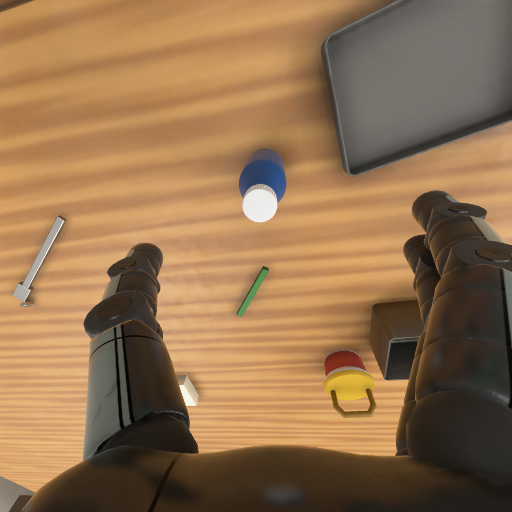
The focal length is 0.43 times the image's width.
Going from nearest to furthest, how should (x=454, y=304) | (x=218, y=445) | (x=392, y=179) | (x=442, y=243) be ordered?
(x=454, y=304) < (x=442, y=243) < (x=392, y=179) < (x=218, y=445)

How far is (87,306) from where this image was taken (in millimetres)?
540

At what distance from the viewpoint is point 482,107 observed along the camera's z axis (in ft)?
0.977

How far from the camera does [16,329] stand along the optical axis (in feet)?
1.972

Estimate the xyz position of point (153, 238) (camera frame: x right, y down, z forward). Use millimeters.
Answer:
(-190, -32, 433)

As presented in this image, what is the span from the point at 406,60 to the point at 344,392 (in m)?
0.599

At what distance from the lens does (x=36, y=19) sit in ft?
0.923

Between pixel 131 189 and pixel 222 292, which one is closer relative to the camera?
pixel 131 189

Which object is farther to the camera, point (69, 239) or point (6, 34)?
point (69, 239)

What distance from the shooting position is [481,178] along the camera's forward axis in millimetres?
345

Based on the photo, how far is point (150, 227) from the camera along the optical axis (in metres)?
0.421

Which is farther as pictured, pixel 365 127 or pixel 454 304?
pixel 365 127

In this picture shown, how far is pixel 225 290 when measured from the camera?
489 mm

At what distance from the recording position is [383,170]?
347 mm

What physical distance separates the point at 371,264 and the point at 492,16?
33.3 cm

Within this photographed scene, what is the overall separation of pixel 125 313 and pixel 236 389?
71.5cm

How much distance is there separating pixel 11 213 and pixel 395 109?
2.122 ft

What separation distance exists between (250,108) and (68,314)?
1.993 feet

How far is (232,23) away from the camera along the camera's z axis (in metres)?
0.273

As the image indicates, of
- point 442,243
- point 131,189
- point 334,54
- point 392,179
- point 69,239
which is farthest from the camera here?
point 69,239

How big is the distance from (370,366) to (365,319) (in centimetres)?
17.4

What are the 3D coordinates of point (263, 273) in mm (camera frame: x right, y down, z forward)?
(14, 33, 445)

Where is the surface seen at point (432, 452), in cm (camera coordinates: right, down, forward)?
(2.6, 2.8, 3.4)
